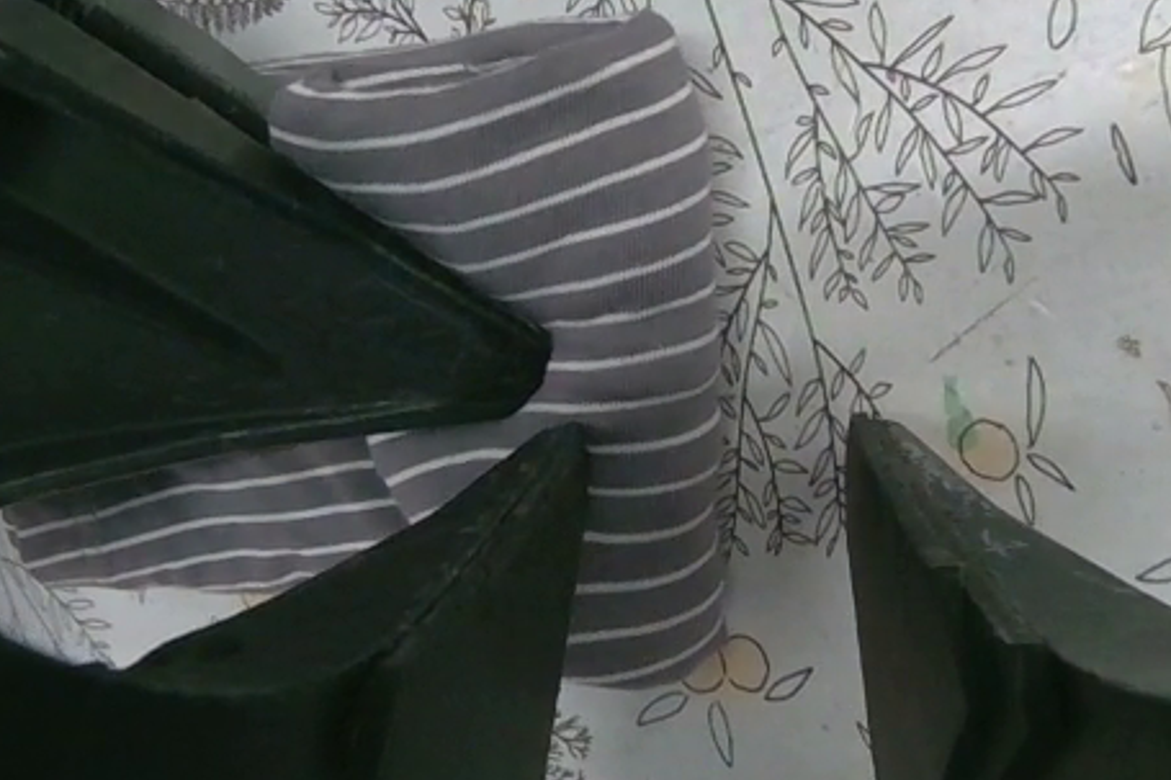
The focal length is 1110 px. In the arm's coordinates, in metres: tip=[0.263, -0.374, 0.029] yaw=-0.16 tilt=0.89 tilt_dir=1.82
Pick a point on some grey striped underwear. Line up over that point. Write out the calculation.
Grey striped underwear: pixel (516, 140)
Spot straight below the gripper: (734, 438)
Error right in the image ≈ -0.021 m
Error up in the image ≈ 0.040 m
Image right, in the arm's axes = (cos(yaw), sin(yaw)) = (cos(-0.16), sin(-0.16)) = (0.987, -0.159)
Image up, in the arm's axes = (-sin(yaw), cos(yaw)) = (0.159, 0.987)
Move = error right · image right + error up · image up = -0.021 · (0.987, -0.159) + 0.040 · (0.159, 0.987) = (-0.014, 0.043) m
Target = tip + move = (0.263, -0.374) + (-0.014, 0.043) = (0.249, -0.331) m
Distance to move = √((-0.014)² + 0.043²) = 0.045 m
Lined up before the move (within 0.02 m)? 0.045 ≥ 0.02, so no
